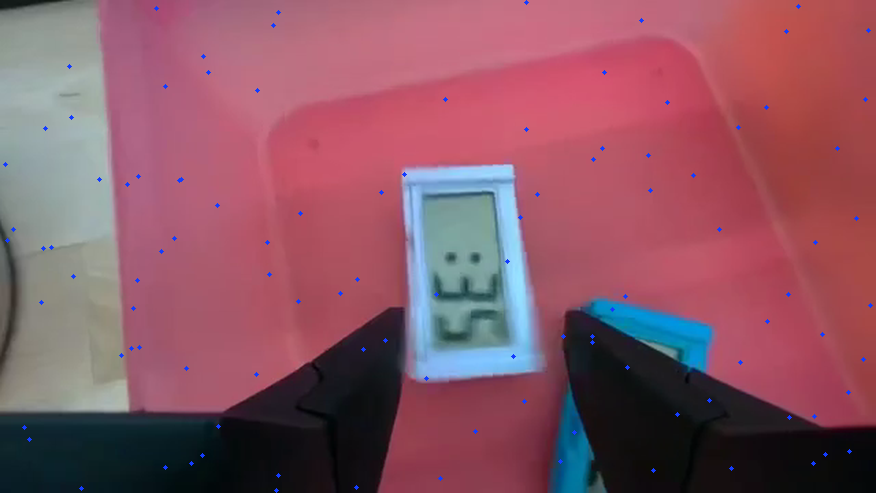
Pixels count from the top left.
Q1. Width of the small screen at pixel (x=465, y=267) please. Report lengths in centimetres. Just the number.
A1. 2.1

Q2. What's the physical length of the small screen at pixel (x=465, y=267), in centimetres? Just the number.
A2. 4.4

